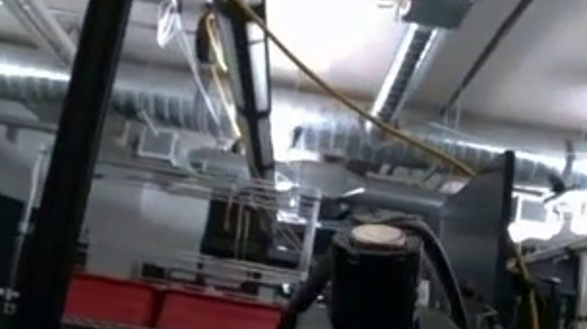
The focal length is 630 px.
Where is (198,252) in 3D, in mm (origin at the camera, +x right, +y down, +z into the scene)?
(-731, 684, 4838)

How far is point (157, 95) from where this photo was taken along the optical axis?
4.405 m

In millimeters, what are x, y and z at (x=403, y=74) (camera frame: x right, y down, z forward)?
(649, -520, 3781)

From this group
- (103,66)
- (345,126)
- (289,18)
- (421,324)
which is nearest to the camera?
(421,324)

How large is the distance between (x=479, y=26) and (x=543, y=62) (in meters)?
0.534

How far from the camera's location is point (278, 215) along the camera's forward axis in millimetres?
4938

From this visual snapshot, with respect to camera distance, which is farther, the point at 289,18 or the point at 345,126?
the point at 345,126

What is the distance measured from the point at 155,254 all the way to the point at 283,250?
98.9cm

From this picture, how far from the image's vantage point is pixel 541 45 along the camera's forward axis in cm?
377.4

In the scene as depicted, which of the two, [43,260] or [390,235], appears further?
[43,260]

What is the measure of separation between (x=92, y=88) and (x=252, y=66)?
8.007 feet

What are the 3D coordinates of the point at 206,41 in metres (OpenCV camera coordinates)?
(-0.522, -0.727, 3.894)

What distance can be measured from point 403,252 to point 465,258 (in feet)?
3.595

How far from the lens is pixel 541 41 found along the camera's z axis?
147.07 inches

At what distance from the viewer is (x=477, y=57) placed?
13.080 ft

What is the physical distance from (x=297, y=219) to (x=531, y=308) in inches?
147.40

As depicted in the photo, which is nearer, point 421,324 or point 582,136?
point 421,324

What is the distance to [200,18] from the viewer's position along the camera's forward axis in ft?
12.519

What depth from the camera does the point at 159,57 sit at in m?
4.353

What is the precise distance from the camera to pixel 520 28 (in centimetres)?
366.0

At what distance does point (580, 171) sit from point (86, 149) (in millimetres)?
4522

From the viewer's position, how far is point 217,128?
179.14 inches

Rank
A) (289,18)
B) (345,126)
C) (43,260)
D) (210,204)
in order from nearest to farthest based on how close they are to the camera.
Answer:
(43,260) < (289,18) < (345,126) < (210,204)
